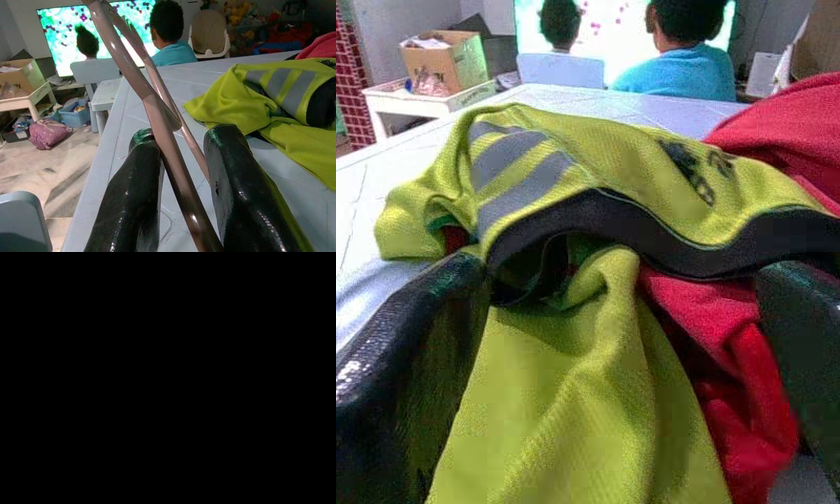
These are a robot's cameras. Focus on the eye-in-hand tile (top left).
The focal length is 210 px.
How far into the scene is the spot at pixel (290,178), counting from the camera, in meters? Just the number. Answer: 0.231
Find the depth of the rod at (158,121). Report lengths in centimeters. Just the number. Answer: 8.5
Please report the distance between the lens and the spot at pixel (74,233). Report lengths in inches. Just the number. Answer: 7.5
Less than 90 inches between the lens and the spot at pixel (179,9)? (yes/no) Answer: yes
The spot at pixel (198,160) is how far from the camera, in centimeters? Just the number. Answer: 15.4
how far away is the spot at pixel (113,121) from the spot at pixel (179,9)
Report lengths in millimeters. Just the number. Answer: 847
